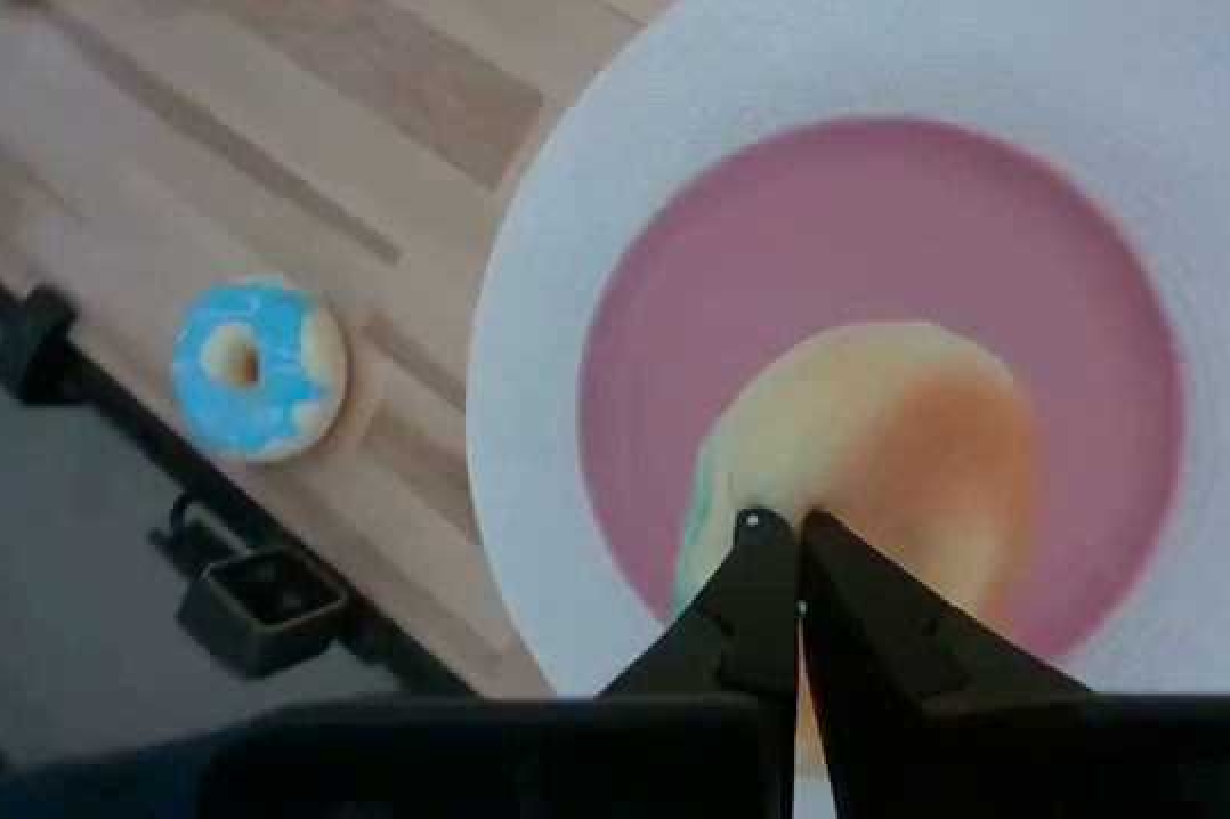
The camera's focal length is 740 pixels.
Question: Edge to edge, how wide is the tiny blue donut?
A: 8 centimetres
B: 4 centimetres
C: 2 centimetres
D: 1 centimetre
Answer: A: 8 centimetres

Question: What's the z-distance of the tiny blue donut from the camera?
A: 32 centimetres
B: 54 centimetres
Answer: A: 32 centimetres

